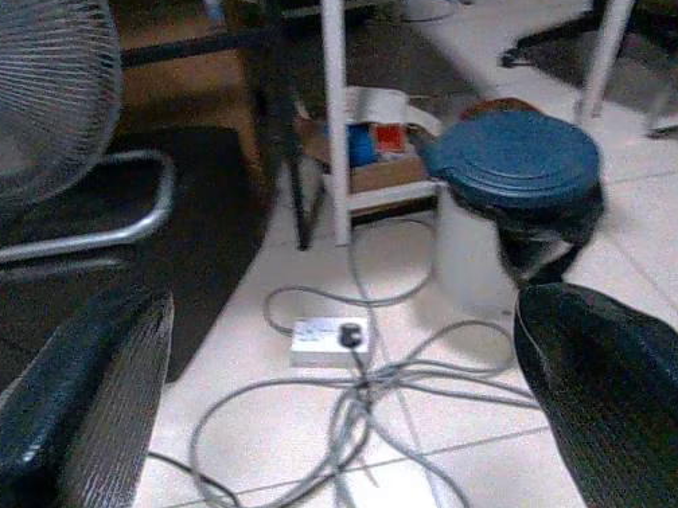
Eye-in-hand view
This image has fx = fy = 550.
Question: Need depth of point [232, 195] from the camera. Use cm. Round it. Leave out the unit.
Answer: 102

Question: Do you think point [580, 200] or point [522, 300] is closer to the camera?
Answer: point [522, 300]

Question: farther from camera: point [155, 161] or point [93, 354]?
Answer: point [155, 161]

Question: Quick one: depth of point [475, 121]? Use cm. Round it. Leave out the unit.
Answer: 91

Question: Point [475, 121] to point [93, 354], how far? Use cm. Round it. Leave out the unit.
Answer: 91

